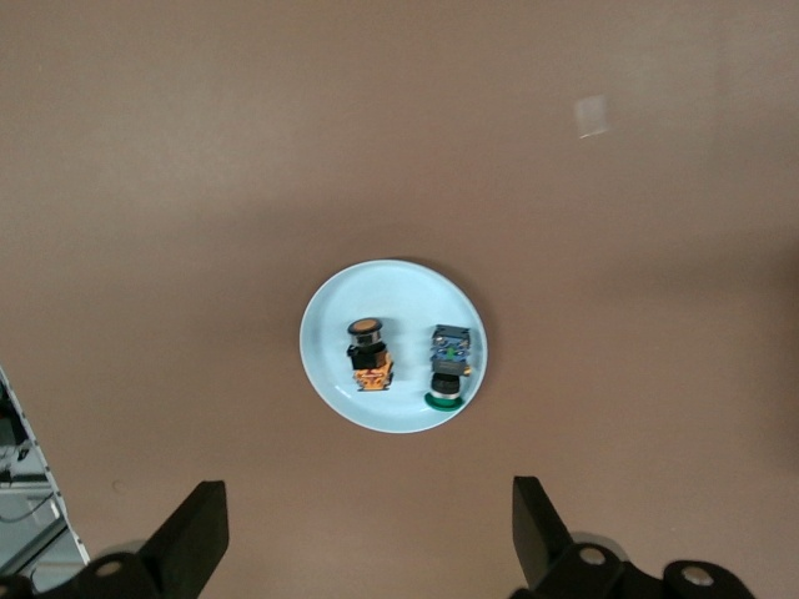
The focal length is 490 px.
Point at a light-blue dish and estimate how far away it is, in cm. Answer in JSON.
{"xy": [397, 292], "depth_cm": 46.4}
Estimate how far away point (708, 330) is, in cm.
43.4
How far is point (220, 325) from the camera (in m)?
0.51
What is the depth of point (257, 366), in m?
0.52
